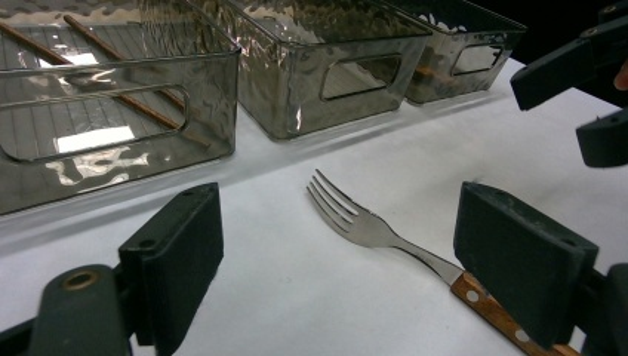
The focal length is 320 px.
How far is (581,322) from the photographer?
63 mm

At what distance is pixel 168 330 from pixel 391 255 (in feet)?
0.480

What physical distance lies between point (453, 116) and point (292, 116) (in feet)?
0.634

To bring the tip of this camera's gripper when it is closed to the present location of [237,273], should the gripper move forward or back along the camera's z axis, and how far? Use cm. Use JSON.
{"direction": "forward", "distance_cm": 5.0}

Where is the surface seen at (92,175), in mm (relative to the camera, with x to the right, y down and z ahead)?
(-119, -1, 173)

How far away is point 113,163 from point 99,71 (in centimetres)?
5.4

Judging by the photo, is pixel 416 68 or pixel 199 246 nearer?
pixel 199 246

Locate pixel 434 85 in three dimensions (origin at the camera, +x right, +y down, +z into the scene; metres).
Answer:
(0.126, -0.095, 0.328)

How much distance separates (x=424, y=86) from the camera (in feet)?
1.056

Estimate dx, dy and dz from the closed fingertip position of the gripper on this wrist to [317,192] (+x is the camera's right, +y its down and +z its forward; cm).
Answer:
(-0.7, 0.3, 10.2)

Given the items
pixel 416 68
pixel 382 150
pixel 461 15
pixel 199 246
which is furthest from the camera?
pixel 461 15

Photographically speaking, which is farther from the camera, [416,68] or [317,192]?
[416,68]

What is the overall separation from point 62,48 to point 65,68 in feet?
0.709

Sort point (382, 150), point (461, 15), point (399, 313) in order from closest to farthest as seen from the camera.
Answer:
point (399, 313)
point (382, 150)
point (461, 15)

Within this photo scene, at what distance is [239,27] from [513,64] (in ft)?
1.534

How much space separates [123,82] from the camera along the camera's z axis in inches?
5.95

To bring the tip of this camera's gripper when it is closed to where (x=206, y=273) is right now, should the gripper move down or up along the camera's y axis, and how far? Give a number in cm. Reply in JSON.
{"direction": "down", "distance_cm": 1.8}

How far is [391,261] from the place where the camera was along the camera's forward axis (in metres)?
0.185

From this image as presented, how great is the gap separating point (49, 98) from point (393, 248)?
0.616ft

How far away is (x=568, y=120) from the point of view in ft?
1.257

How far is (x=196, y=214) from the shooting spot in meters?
0.075

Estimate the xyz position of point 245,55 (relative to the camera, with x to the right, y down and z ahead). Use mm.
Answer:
(-50, -91, 240)

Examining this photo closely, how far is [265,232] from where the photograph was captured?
18.4 cm

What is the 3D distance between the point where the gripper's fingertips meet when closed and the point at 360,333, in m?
0.078

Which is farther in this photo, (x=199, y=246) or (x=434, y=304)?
(x=434, y=304)

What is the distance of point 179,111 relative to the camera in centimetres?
25.1

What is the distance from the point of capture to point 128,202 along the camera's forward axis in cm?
18.2
